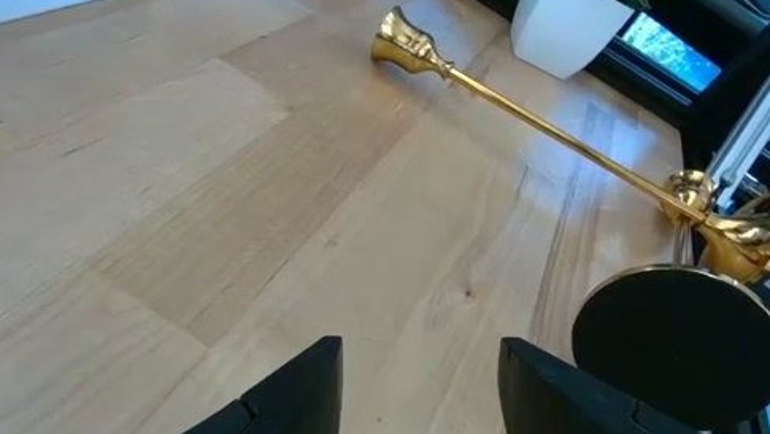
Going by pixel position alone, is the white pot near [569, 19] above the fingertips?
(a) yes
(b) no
a
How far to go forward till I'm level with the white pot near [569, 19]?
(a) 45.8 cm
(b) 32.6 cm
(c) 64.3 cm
b
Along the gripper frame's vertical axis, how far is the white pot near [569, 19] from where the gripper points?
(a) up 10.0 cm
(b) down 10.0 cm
a
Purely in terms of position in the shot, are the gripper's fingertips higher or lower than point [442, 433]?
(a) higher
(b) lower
a
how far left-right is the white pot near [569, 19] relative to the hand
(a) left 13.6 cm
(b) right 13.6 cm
b
